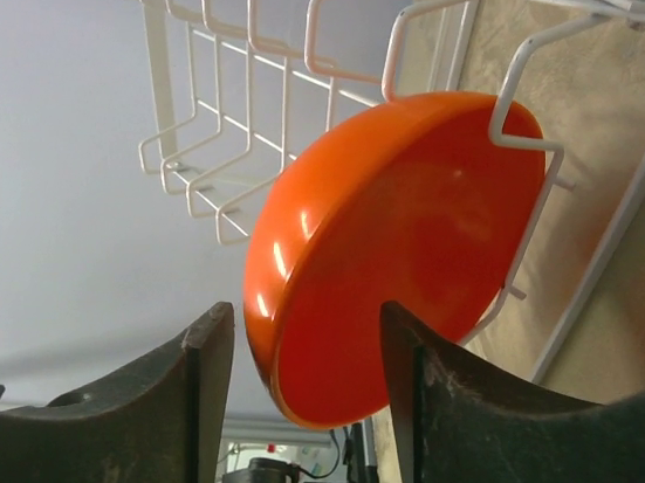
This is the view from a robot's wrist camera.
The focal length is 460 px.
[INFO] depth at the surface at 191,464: 0.093 m
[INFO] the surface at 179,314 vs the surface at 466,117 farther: the surface at 179,314
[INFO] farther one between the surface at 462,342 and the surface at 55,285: the surface at 55,285
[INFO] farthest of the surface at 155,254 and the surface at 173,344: the surface at 155,254
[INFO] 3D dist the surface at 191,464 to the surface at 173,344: 0.026 m
